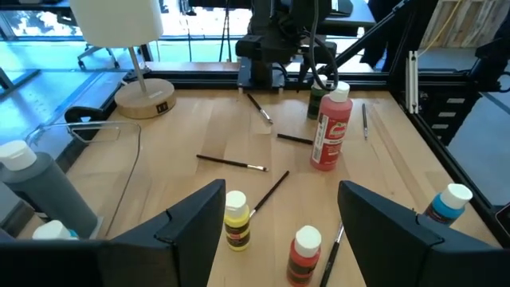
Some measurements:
Query: From the camera's view, to catch the blue bottle seen at (445, 210) before it topples sideways into the yellow bottle seen at (236, 219), put the support on its left or right side?
1) left
2) right
Result: 1
Query: If the arm was aimed at the cap seen at (18, 158) but stopped at the red bottle seen at (335, 108), on which side of its target did it miss, right or left?
1) right
2) left
Result: 1
Query: Suppose a pointer is wrongly resting on the yellow bottle seen at (236, 219) instead of the cap seen at (18, 158). To fix it, should it slide left or right in the picture?
1) right
2) left
Result: 2
Query: Interpolating halfway from the red bottle seen at (335, 108) toward the blue bottle seen at (445, 210), is the new point to the right or left of where you started?
1) left
2) right
Result: 2
Query: Tearing strips off a print of this image starting at its bottom, which of the cap seen at (18, 158) or the yellow bottle seen at (236, 219) is torn away first?
1) the cap
2) the yellow bottle
Result: 2
